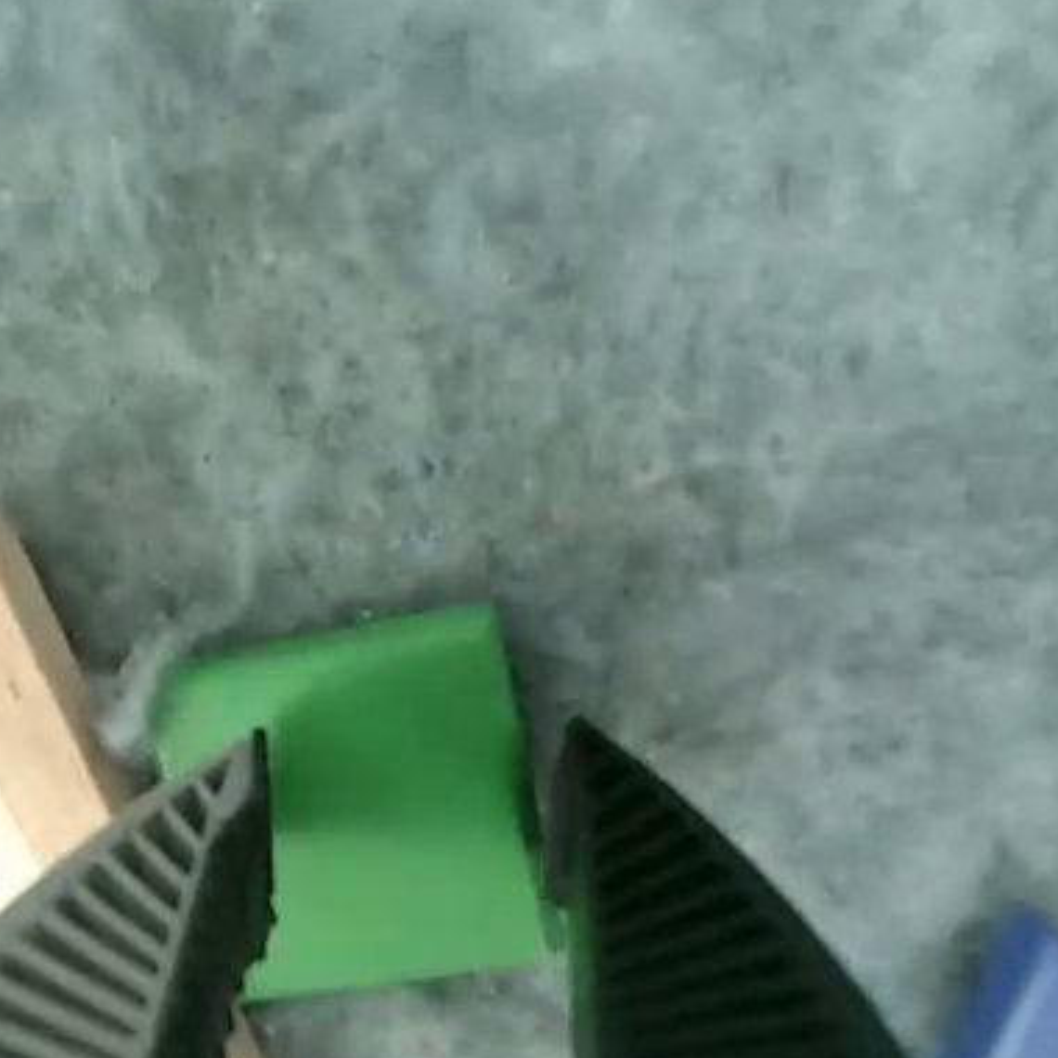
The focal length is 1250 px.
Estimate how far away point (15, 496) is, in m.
0.122
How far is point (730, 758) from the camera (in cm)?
12.6
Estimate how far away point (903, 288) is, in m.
0.114
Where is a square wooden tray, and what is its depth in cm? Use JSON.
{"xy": [29, 658], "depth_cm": 11.6}
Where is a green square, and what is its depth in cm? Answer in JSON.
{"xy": [360, 797], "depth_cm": 12.1}
